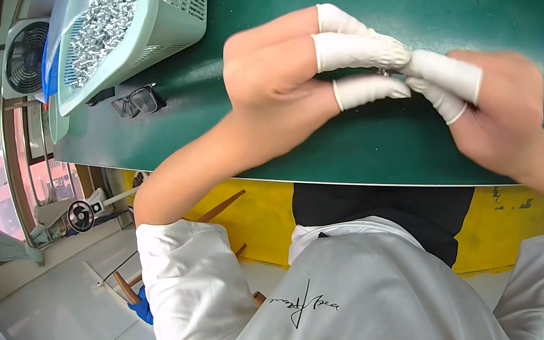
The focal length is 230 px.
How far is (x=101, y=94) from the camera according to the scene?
337 millimetres

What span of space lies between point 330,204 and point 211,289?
0.302m

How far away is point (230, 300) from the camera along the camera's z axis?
0.238 meters

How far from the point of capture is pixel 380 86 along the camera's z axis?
0.115 m

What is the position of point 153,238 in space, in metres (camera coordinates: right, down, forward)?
(-0.156, 0.090, 0.257)

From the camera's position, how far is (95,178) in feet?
5.592

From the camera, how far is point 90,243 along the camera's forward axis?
5.297ft

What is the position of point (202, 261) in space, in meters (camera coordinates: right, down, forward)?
(-0.093, 0.120, 0.271)

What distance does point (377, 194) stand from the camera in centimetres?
42.1

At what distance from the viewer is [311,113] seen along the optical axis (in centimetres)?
12.7

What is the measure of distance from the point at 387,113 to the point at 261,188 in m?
1.119

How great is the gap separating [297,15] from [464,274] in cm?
162.3

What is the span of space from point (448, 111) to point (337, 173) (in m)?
0.119

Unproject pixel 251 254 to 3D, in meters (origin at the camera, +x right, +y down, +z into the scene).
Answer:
(-0.146, 0.575, 1.460)

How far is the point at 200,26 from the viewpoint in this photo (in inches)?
7.72

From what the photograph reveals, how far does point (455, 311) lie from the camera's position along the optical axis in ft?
0.523
